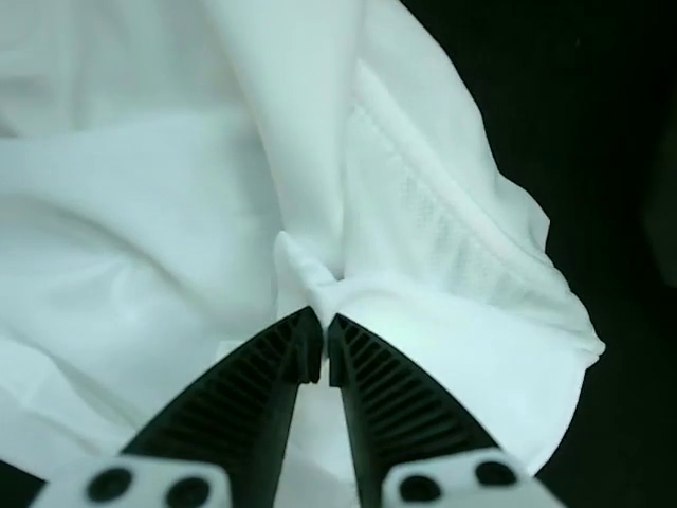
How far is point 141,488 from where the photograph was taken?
0.234 ft

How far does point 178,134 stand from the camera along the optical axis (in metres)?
0.143

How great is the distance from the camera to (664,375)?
0.166m

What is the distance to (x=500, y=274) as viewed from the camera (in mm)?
147

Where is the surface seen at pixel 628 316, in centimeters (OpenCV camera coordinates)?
(9.9, 2.3, 16.1)

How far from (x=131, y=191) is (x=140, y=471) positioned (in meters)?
0.089

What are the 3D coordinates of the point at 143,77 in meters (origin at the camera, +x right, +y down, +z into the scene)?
(-0.055, -0.049, 0.139)

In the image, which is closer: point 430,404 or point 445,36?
point 430,404

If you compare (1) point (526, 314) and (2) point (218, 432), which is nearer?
(2) point (218, 432)

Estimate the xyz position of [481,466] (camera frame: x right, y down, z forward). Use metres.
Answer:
(0.024, 0.035, 0.078)

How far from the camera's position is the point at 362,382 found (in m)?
0.103

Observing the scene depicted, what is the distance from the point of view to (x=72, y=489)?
0.070 meters

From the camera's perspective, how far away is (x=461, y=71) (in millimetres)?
144

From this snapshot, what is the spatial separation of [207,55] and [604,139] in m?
0.121

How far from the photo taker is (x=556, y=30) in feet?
0.464

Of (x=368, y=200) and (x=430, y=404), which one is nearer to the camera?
(x=430, y=404)

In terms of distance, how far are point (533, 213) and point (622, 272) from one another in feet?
0.121

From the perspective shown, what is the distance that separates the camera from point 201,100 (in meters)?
0.142

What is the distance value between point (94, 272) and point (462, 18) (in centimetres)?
13.4

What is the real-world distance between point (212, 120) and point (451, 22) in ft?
0.250

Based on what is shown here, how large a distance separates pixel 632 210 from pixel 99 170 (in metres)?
0.163
